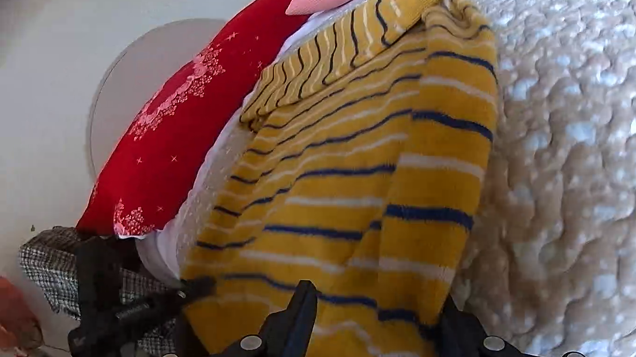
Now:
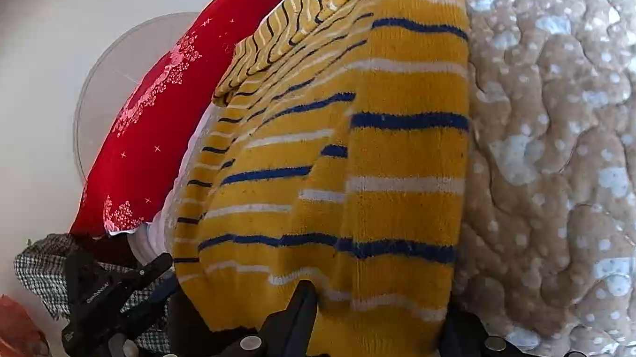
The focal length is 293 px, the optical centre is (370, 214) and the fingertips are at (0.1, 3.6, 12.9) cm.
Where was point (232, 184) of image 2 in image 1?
[274, 233]
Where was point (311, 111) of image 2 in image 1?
[358, 176]
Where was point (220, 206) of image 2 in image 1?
[259, 250]
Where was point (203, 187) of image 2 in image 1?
[228, 215]
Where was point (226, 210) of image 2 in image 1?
[265, 255]
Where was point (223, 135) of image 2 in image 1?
[251, 166]
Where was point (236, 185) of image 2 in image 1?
[278, 236]
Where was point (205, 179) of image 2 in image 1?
[231, 207]
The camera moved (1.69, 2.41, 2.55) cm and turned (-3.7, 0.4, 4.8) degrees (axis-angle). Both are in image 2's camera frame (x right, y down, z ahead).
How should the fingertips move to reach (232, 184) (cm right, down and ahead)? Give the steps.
Match in image 1: (274, 233)
Lens distortion: too large to triangulate
Depth ~ 18.9 cm
Right of the camera ~ -9.7 cm
Down from the camera ~ -2.1 cm
From the fingertips = (right, down, depth) - fingertips = (-9.7, -2.1, 18.9) - (0.1, 3.6, 12.9) = (-9.8, -5.7, 6.0) cm
Between the fingers? no
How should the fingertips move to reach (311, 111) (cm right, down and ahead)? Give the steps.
Match in image 1: (358, 176)
Lens distortion: too large to triangulate
Depth ~ 15.6 cm
Right of the camera ~ -3.3 cm
Down from the camera ~ -5.9 cm
From the fingertips = (right, down, depth) - fingertips = (-3.3, -5.9, 15.6) - (0.1, 3.6, 12.9) = (-3.4, -9.5, 2.7) cm
Between the fingers? no
